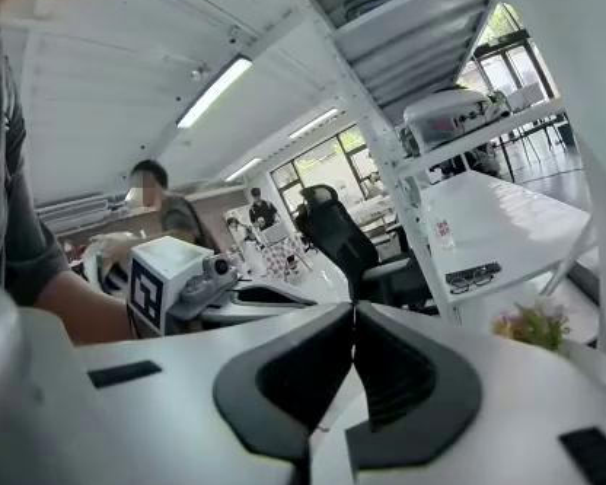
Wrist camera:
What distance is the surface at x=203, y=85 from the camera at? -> about 228 cm
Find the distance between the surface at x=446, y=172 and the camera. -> about 224 cm
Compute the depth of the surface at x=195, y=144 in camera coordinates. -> about 365 cm
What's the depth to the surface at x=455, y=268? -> about 65 cm
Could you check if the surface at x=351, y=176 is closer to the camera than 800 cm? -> yes
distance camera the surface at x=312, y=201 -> about 128 cm
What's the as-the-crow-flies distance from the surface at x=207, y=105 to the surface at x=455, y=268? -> about 274 cm
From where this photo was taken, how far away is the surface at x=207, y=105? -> about 217 cm
